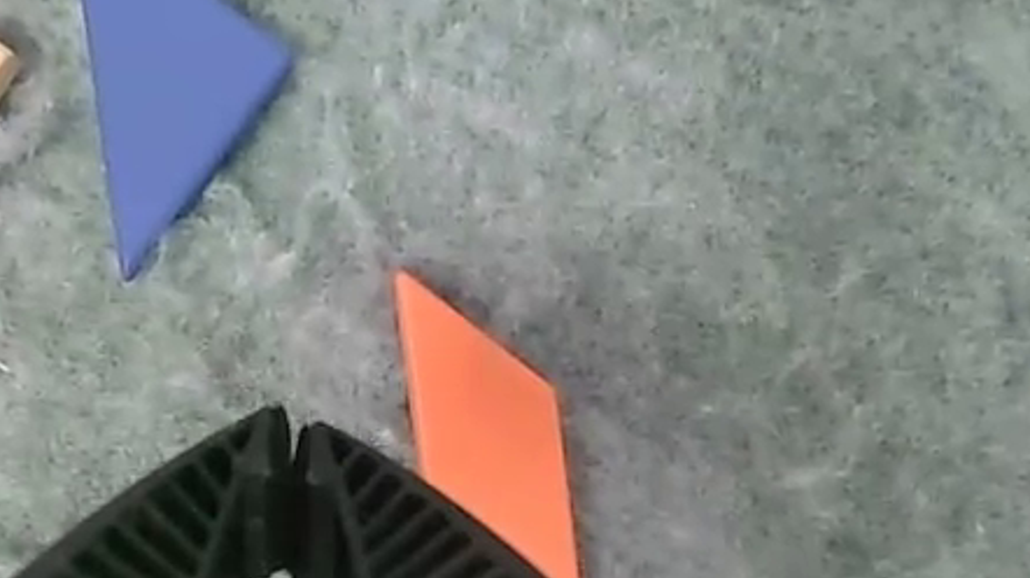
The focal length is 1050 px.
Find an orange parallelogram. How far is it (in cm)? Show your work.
Location: (490, 425)
Endpoints: (416, 448), (561, 427)
Size in pixels = √((561 − 416)² + (448 − 427)²) = 147 px
Physical size ≈ 2.6 cm
Depth = focal length × physical size / size in pixels = 1050 × 2.6 / 147 = 18.6 cm
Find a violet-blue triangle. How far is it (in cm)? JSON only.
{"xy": [168, 68], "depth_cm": 18.0}
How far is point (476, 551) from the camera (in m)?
0.104
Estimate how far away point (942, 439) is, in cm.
19.9
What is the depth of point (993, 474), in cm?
19.9
